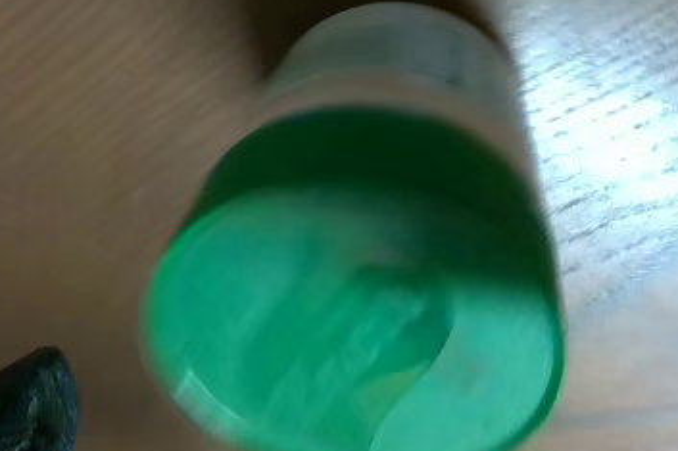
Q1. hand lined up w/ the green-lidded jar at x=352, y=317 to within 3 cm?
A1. Yes.

